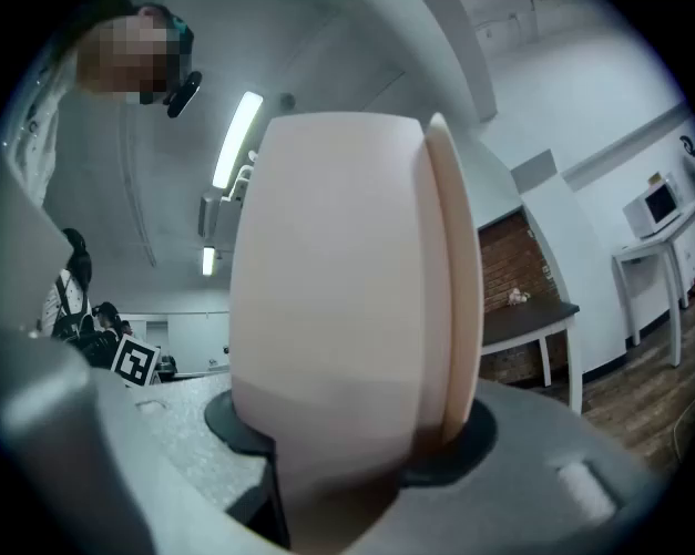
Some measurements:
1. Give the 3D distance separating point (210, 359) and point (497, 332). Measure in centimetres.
508
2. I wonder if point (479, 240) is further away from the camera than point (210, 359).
no
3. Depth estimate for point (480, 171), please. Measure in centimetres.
111
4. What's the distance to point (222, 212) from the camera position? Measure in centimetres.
212
